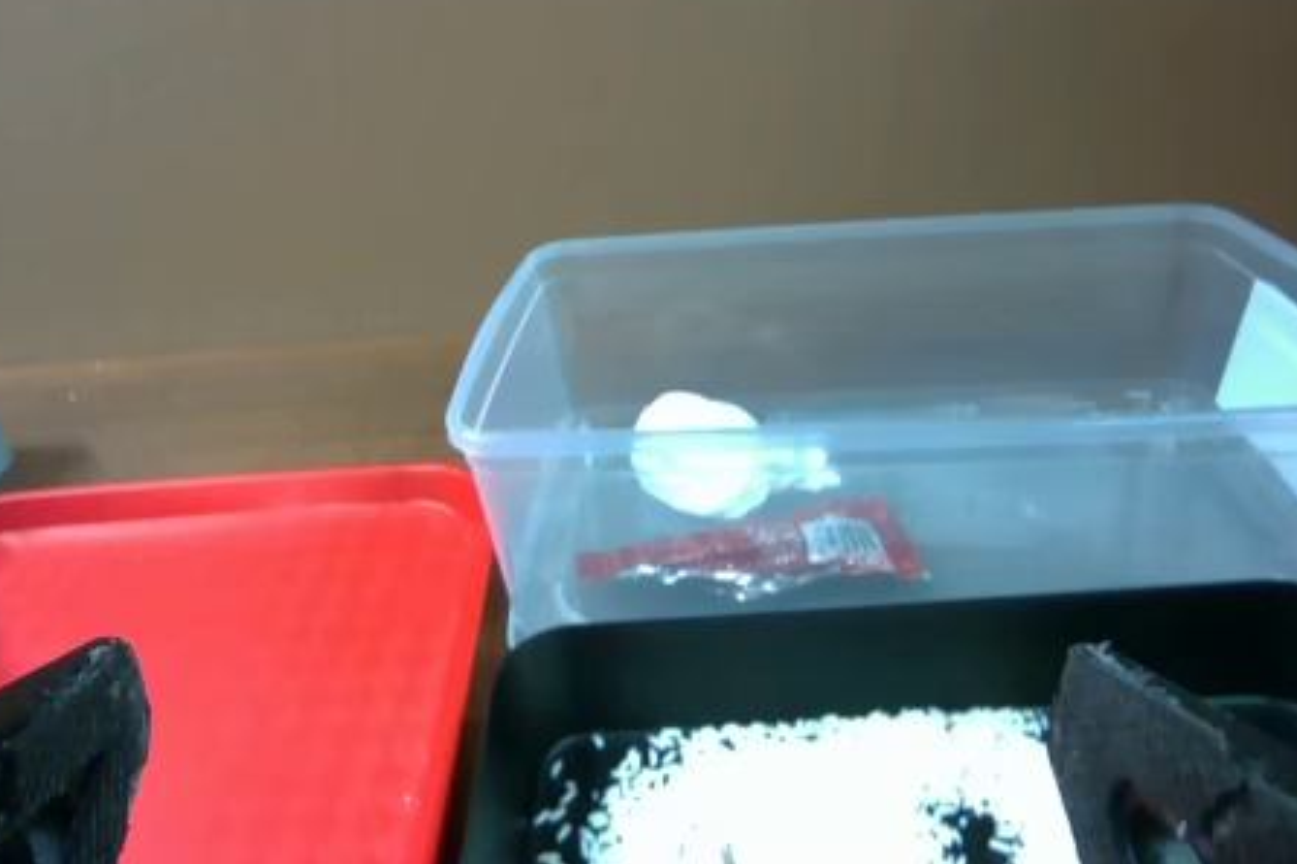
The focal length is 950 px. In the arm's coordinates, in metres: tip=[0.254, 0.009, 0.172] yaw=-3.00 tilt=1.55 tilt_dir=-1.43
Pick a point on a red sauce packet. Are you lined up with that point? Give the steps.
Red sauce packet: at (754, 557)
Where the gripper would land if lowered vertically: below the picture
Error right in the picture ≈ 0.038 m
Error up in the picture ≈ 0.178 m
Picture right, in the arm's axes = (cos(yaw), sin(yaw)) = (cos(-3.00), sin(-3.00)) = (-0.990, -0.141)
Picture up, in the arm's axes = (-sin(yaw), cos(yaw)) = (0.141, -0.990)
Move = error right × picture right + error up × picture up = 0.038 × (-0.990, -0.141) + 0.178 × (0.141, -0.990) = (-0.013, -0.182) m
New position = tip + move = (0.254, 0.009) + (-0.013, -0.182) = (0.241, -0.173) m
Distance to move = √((-0.013)² + (-0.182)²) = 0.182 m
Lined up (within 0.02 m)? 0.182 ≥ 0.02, so no
